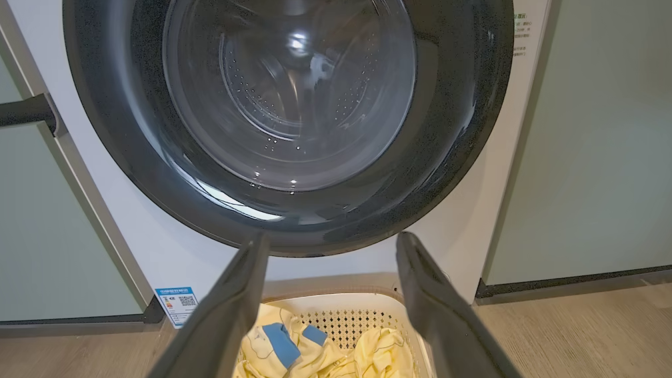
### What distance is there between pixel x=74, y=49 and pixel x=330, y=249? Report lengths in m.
approx. 0.39 meters

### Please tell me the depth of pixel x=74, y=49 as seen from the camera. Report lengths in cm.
approx. 34 centimeters

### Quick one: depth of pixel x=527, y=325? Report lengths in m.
approx. 0.63 meters

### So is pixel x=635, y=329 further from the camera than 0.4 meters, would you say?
yes

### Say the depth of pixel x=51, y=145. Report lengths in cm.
approx. 43 centimeters

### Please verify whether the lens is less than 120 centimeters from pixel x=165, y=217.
yes

